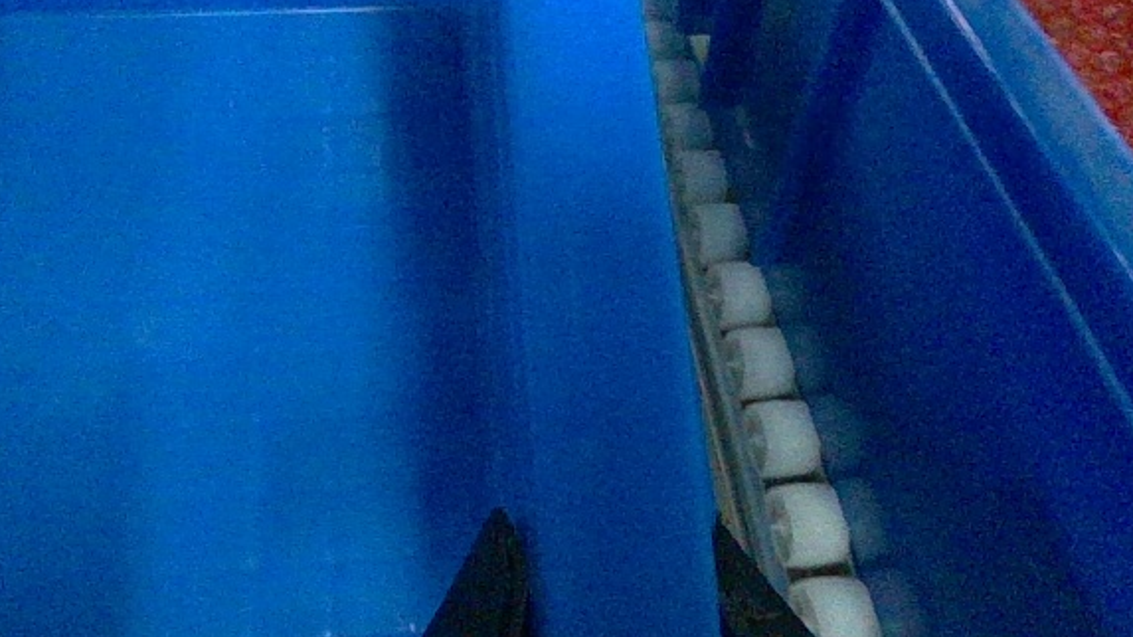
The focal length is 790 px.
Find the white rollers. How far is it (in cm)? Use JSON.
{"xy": [789, 448], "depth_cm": 29.9}
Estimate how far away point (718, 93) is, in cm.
34.3
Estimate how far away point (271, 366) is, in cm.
23.7
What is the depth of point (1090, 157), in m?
0.141
